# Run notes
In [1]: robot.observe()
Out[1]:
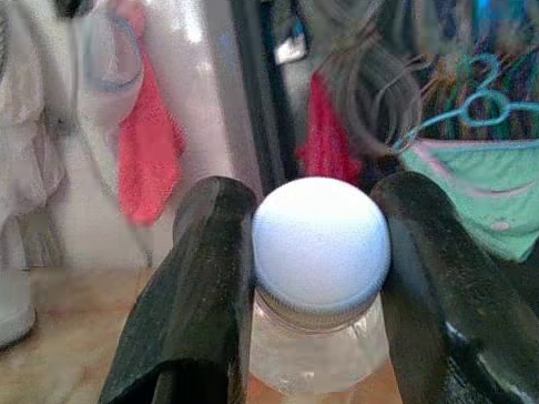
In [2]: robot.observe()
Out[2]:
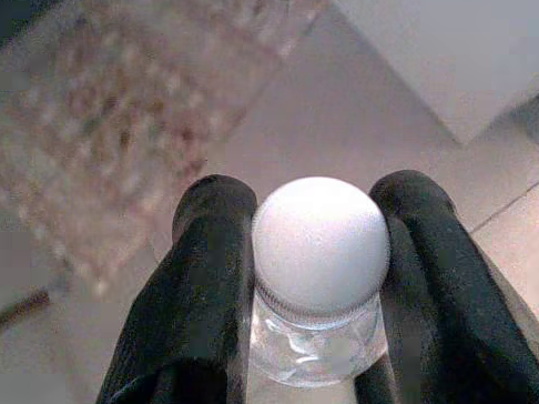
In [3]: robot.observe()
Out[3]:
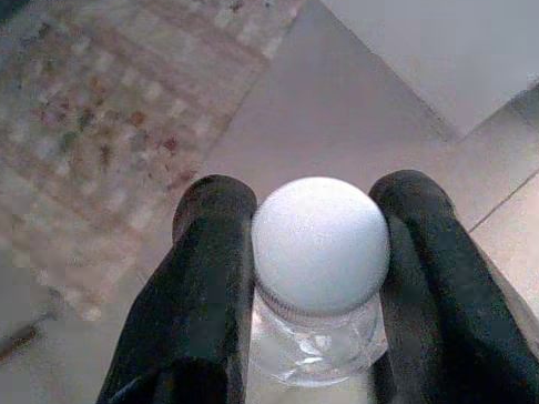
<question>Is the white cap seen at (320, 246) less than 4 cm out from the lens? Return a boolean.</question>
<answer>false</answer>
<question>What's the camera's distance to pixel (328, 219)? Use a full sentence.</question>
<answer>The depth of pixel (328, 219) is 8.6 cm.</answer>
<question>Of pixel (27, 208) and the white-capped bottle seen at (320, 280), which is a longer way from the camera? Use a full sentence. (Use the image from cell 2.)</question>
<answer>Given pixel (27, 208) and the white-capped bottle seen at (320, 280), the farther one from the lens is pixel (27, 208).</answer>
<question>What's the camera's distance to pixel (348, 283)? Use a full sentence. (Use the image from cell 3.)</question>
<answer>Pixel (348, 283) has a depth from the camera of 8.0 cm.</answer>
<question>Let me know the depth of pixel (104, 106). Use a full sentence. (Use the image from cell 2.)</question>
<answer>The camera depth at pixel (104, 106) is 76.2 cm.</answer>
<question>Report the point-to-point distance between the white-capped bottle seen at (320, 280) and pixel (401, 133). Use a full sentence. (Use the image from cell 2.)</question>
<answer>As the crow flies, the white-capped bottle seen at (320, 280) to pixel (401, 133) is 63.5 cm.</answer>
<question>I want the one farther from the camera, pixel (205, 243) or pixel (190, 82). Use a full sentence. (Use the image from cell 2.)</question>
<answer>Out of pixel (205, 243) and pixel (190, 82), the one further from the camera is pixel (190, 82).</answer>
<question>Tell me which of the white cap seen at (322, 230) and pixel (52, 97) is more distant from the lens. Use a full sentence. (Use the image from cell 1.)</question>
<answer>Between the white cap seen at (322, 230) and pixel (52, 97), the object deeper in the scene is pixel (52, 97).</answer>
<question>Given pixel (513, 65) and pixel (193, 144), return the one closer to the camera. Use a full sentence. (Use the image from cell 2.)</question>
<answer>Measured from the camera, the closer of pixel (513, 65) and pixel (193, 144) is pixel (513, 65).</answer>
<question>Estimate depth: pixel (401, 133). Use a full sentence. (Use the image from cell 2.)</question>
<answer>The image puts pixel (401, 133) at a depth of 67.4 cm.</answer>
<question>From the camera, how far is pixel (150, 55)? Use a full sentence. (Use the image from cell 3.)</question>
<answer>The z-distance from the camera to pixel (150, 55) is 70.8 cm.</answer>
